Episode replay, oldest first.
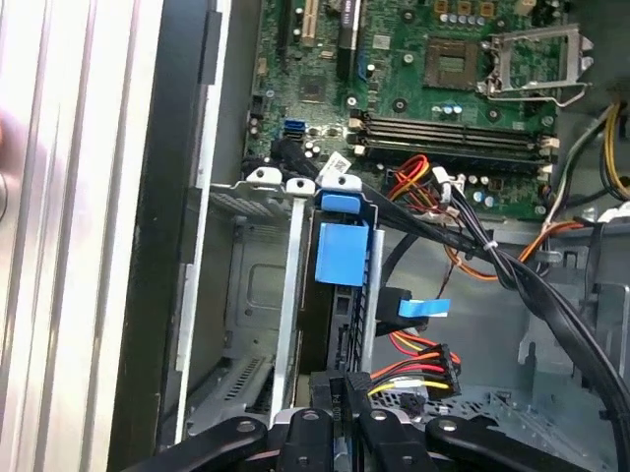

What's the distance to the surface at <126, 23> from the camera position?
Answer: About 0.342 m
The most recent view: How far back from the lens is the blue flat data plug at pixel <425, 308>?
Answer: About 0.155 m
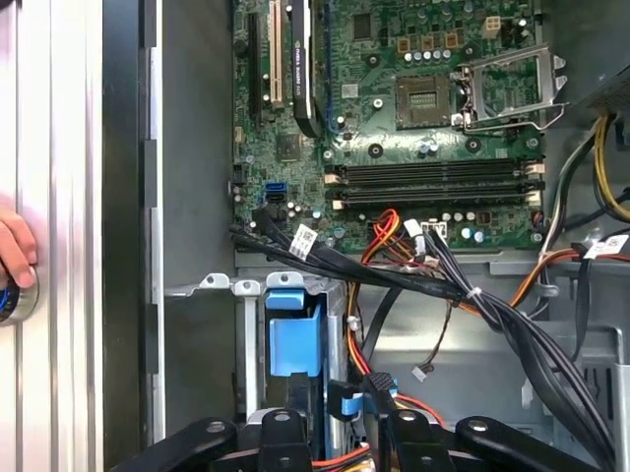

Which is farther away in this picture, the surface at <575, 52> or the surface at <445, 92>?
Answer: The surface at <445, 92>
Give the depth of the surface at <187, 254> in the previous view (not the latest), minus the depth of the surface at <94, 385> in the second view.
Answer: -0.208 m
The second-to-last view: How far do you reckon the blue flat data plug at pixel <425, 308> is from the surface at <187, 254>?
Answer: About 0.099 m
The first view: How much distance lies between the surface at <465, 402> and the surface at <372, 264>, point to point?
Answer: About 0.197 m
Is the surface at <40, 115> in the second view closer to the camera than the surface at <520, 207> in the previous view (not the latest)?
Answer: No
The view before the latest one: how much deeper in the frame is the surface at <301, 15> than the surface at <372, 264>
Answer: About 0.131 m
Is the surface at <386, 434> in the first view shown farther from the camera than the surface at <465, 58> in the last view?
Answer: No
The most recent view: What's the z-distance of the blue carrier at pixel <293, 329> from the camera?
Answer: About 0.179 m
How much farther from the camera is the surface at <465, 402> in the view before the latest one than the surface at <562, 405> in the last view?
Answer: 0.117 m
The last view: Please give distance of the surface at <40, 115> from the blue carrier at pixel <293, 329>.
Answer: About 0.374 m
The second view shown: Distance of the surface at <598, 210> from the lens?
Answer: About 0.293 m
